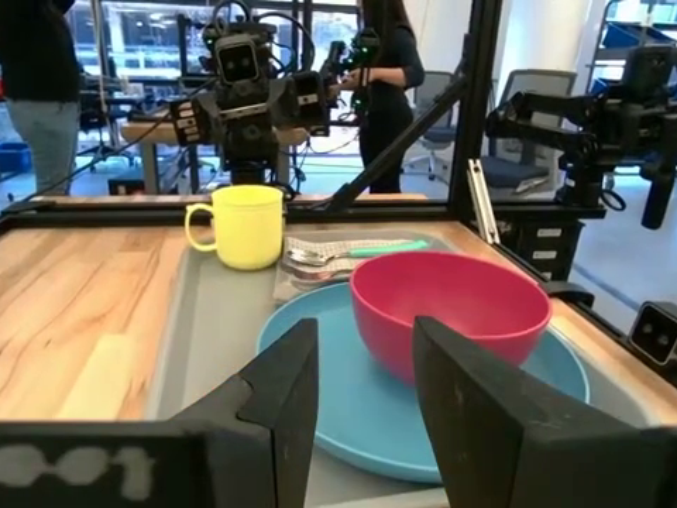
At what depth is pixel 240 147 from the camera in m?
0.670

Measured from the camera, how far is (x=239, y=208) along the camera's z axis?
53.1 cm

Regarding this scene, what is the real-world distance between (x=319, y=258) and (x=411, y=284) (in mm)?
184

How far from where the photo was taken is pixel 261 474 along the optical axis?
0.163 feet

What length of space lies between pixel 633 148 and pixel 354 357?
58.7cm

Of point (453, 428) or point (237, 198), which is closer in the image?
point (453, 428)

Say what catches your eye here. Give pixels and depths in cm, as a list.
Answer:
- table (43, 318): 45.3 cm

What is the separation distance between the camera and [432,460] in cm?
29.2

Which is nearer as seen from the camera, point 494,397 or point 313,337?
point 494,397

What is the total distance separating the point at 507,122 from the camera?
80.8cm

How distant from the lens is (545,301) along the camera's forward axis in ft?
1.101

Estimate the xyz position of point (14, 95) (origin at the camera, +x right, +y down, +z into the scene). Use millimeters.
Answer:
(-1524, -747, 2097)

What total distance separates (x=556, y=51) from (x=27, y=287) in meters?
5.116

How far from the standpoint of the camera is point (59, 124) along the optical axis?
220.3cm

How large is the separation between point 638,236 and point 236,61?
4017 mm

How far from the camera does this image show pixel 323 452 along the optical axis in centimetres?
30.5

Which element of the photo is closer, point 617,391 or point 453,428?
point 453,428

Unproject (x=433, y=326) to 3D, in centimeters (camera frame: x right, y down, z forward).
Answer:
(2.0, 1.6, 9.9)
